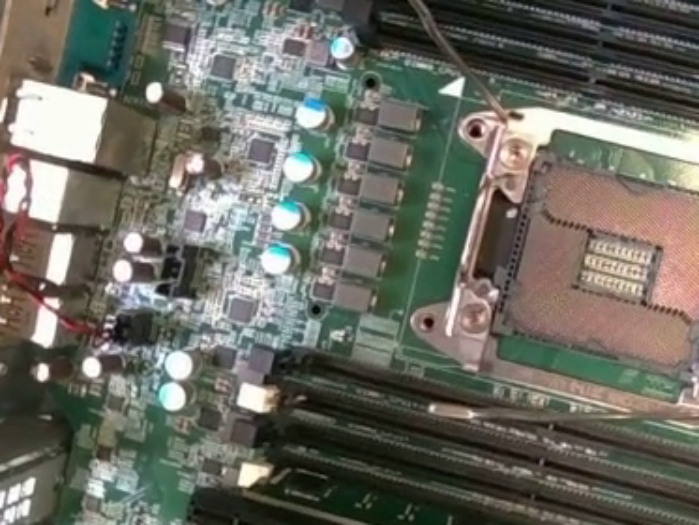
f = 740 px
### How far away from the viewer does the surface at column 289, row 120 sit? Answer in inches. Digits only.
8.6

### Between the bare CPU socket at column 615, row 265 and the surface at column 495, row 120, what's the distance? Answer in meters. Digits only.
0.053

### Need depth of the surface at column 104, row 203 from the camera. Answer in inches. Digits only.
8.7

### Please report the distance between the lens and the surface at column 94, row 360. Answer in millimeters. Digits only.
217

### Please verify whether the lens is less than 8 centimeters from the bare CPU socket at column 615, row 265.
No

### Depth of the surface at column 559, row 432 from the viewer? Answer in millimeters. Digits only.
198

